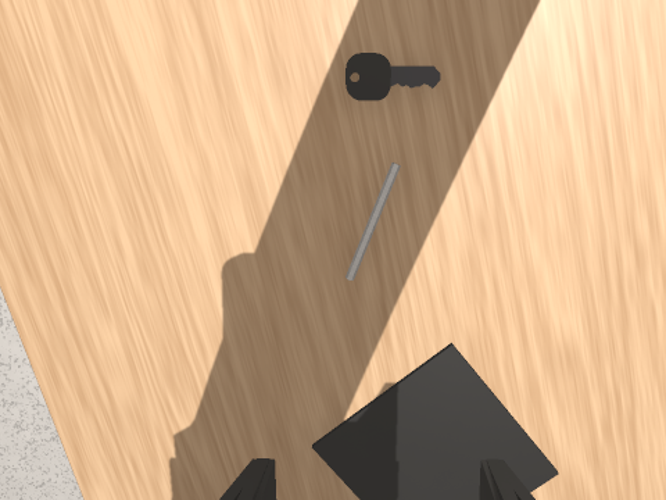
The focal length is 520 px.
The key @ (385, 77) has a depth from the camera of 21.2 cm.
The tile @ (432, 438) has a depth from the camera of 24.6 cm.
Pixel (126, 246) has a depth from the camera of 24.4 cm.
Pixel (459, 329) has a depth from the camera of 23.6 cm.
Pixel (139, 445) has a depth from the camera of 26.6 cm.
